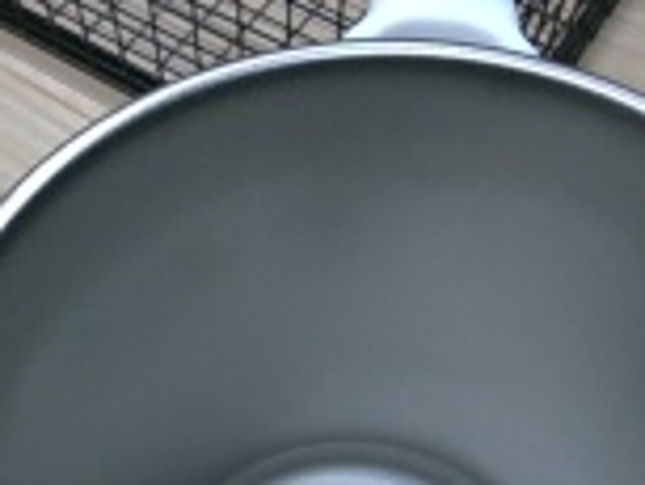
Question: What's the depth of the spot at 634,61 in this frame in centimetres?
Answer: ~27.7 centimeters

Question: If you measured straight from the spot at 271,44 to the spot at 588,2 with a ruler, what would you get in centimetres?
Answer: ~9.3 centimeters

Question: Length of the straight line joining the spot at 52,107 and the spot at 634,61 in centimetres?
Answer: ~17.0 centimeters

Question: What depth does the camera see the spot at 588,2 at in centimetres?
Answer: ~27.4 centimeters

Question: From the spot at 40,132, how far is the spot at 40,69 in centimetres?
Answer: ~2.4 centimeters

Question: Please tell me the depth of the spot at 40,132 as seen from the camera. (Unit: centimetres)
Answer: ~25.4 centimeters

Question: Depth of the spot at 52,107 from the viewer in centimetres?
Answer: ~25.9 centimeters

